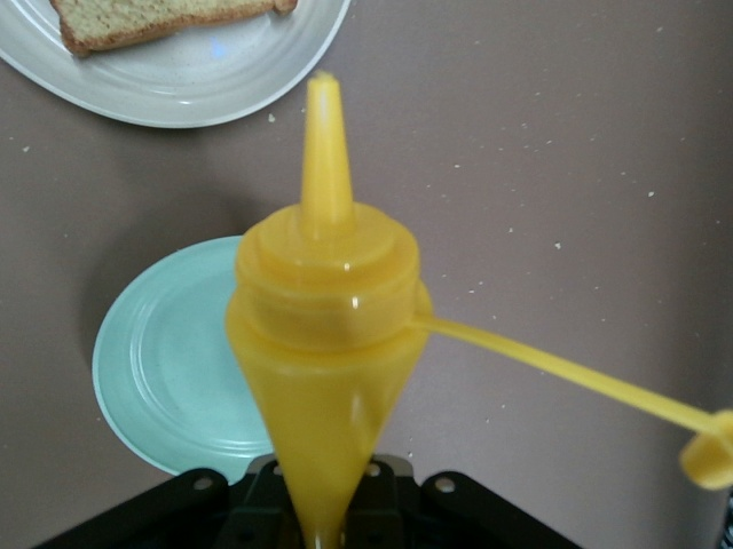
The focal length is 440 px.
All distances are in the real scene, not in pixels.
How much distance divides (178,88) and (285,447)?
20.4cm

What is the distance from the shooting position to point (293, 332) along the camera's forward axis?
0.139 metres

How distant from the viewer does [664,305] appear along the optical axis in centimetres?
40.9

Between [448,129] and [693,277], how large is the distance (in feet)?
0.936

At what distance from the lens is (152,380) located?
30.6cm

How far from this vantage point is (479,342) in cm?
36.3

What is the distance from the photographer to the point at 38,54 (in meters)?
0.216

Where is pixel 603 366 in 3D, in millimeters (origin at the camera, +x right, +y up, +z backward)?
(222, -86, -419)

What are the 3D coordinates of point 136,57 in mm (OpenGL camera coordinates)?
(-122, 115, -230)

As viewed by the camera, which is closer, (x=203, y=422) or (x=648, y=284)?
(x=203, y=422)

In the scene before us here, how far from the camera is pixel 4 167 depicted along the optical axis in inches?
9.67

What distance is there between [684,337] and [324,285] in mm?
435

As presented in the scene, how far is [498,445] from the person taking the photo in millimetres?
424

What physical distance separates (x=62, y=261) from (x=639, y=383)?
504mm

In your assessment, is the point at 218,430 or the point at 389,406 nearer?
the point at 389,406

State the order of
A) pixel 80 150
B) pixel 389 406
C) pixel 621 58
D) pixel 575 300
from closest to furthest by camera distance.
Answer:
pixel 389 406, pixel 80 150, pixel 621 58, pixel 575 300

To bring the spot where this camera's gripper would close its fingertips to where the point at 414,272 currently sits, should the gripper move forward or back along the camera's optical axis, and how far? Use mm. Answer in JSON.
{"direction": "forward", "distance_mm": 148}

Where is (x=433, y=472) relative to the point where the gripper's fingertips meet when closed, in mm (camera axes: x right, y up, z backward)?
(71, -126, -253)

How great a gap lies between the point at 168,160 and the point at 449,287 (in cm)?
21.4

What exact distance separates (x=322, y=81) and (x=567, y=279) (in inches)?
9.90

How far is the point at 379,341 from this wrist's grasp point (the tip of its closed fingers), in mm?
46

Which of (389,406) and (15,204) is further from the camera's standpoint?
(15,204)

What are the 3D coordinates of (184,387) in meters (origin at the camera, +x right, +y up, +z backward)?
(-0.132, -0.079, -0.315)

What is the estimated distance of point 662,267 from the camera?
0.391 meters

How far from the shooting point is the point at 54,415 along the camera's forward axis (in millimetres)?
306

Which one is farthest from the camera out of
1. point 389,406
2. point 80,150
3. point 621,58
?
point 621,58

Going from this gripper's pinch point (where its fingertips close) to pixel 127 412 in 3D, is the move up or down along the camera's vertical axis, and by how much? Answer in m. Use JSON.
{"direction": "down", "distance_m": 0.033}
